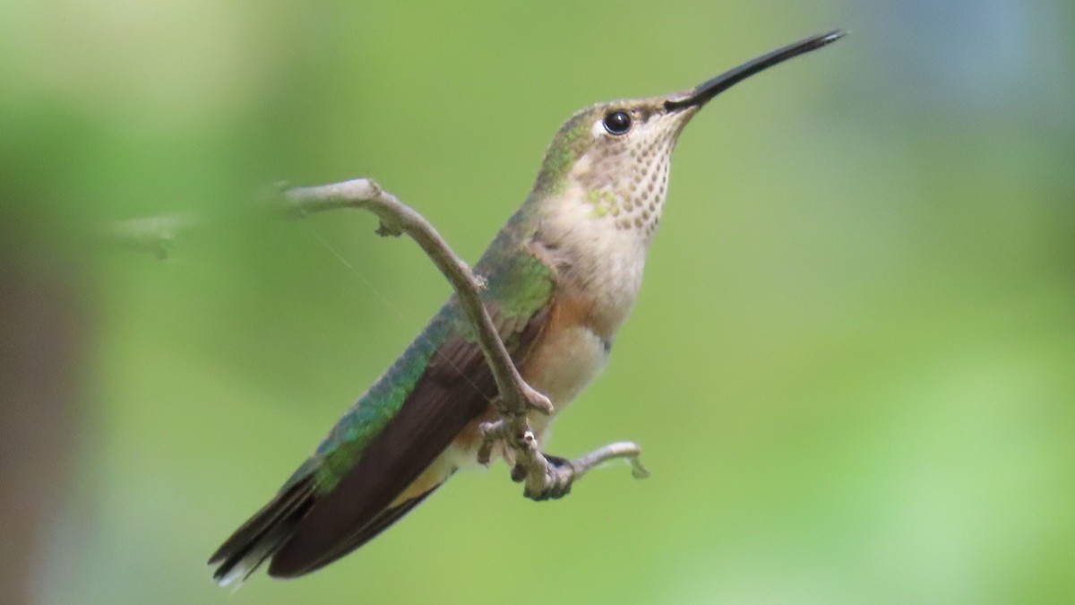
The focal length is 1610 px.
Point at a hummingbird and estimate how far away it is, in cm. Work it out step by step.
Pixel: (531, 315)
Endpoints: (230, 582), (837, 30)
Apparent span = √((837 - 230)² + (582 - 30)²) = 820 px
Actual span ≈ 9.0 cm
Depth = focal length · actual span / apparent span = 1610 · 9.0 / 820 = 17.7 cm
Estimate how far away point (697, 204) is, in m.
0.236
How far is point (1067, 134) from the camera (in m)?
0.226
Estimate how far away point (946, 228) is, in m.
0.248
